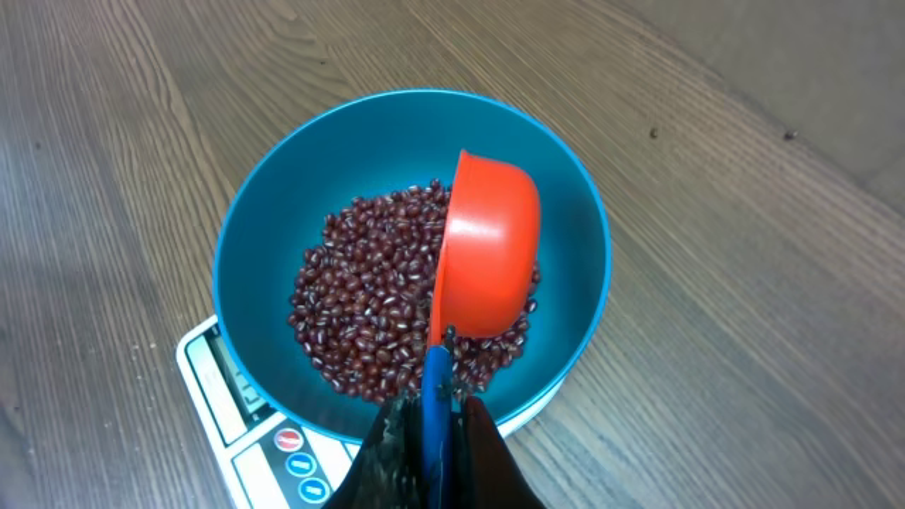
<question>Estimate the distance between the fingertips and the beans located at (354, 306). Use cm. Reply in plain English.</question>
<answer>The gap is 14.2 cm.</answer>
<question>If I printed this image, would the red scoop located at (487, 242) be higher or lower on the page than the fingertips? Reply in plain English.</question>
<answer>In the image, the red scoop located at (487, 242) appears higher than the fingertips.</answer>
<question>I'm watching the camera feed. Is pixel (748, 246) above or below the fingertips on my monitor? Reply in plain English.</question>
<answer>In the camera image, pixel (748, 246) is above the fingertips.</answer>
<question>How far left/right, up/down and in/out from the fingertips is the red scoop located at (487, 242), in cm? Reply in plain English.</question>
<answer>1.1 cm to the right, 2.0 cm up and 4.7 cm forward, gripper frame.</answer>
